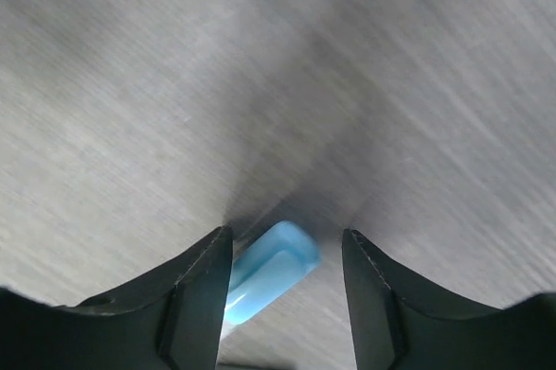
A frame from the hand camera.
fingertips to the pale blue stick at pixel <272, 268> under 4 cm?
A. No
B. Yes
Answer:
B
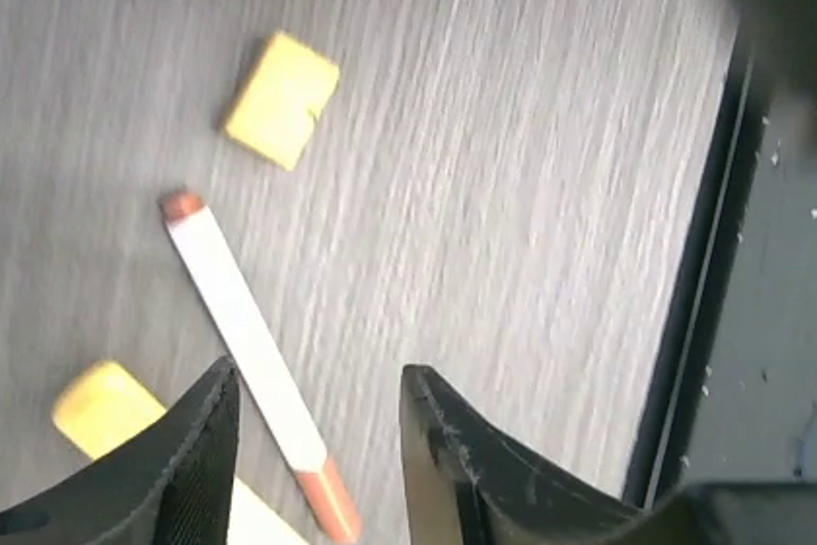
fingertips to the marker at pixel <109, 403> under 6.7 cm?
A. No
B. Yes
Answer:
A
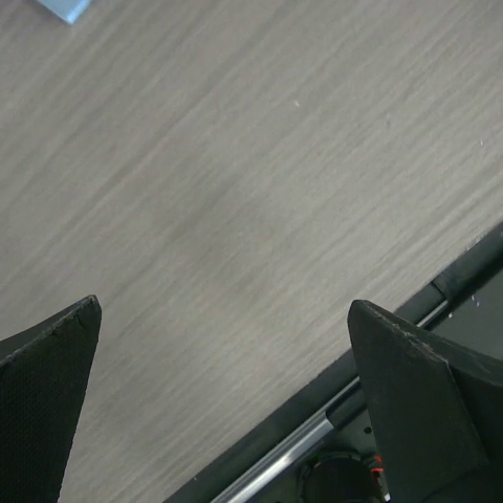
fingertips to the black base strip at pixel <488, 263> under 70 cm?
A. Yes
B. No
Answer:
A
